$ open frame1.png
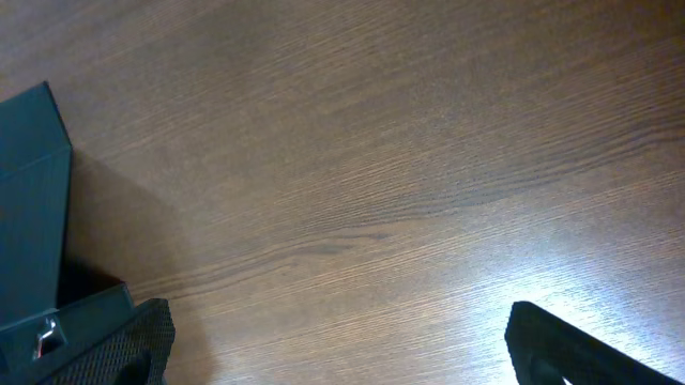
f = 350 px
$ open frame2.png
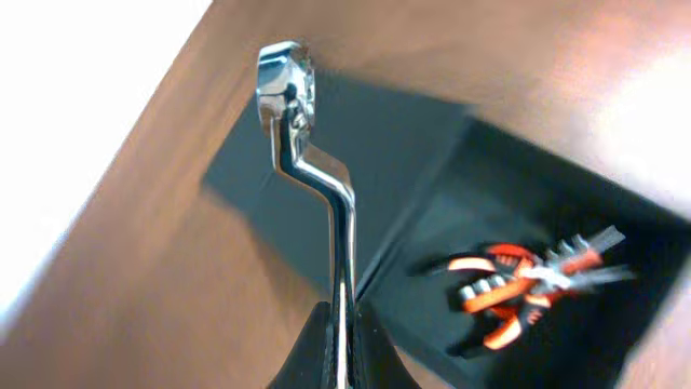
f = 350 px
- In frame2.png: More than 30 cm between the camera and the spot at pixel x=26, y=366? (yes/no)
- yes
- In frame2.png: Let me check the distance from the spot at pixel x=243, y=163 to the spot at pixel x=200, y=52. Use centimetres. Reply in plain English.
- 17.1 cm or so.
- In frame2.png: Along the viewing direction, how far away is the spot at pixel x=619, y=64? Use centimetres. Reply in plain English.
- I'd estimate 34.0 cm.
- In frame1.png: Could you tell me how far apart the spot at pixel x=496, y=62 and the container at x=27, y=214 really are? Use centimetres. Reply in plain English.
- Estimated: 50.5 cm.
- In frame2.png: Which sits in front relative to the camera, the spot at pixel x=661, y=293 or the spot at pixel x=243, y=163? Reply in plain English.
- The nearer one is the spot at pixel x=661, y=293.
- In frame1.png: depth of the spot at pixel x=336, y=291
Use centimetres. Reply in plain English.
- Around 35.8 cm.
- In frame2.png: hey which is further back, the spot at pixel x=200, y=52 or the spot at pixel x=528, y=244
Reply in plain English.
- the spot at pixel x=200, y=52
